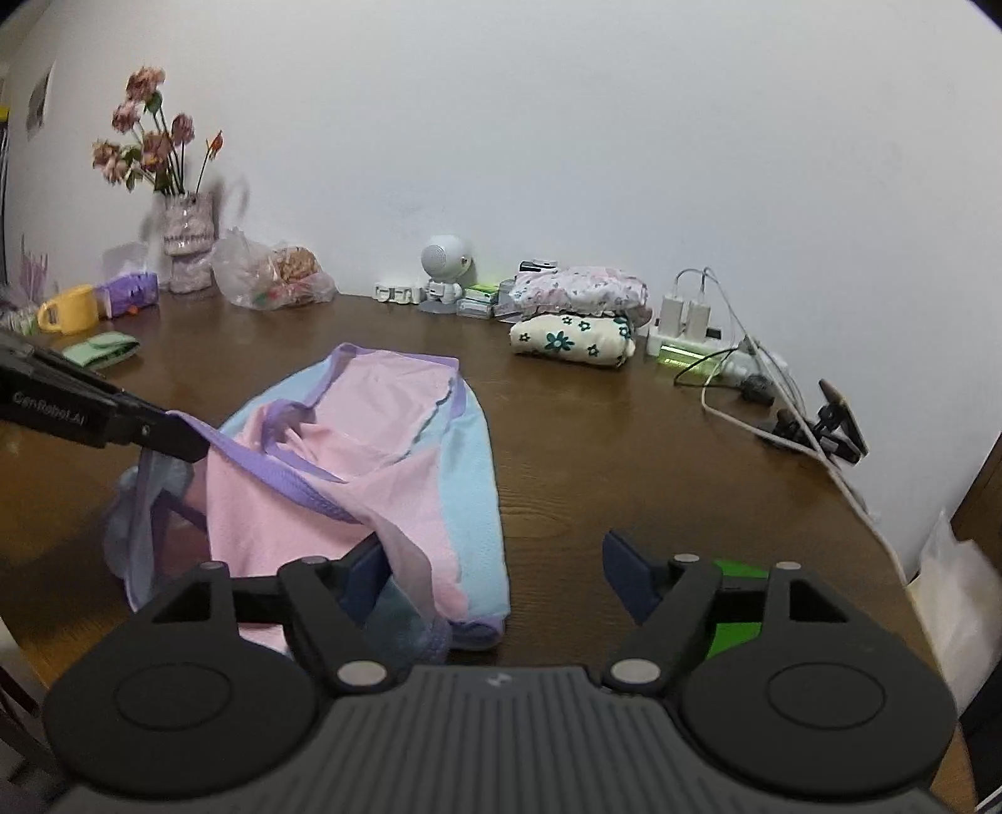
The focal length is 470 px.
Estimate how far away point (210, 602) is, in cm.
7.1
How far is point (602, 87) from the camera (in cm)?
59.1
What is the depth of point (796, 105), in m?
0.500
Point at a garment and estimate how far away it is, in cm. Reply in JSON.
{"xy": [593, 340], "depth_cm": 53.4}
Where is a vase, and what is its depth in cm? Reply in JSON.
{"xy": [189, 230], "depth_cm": 82.1}
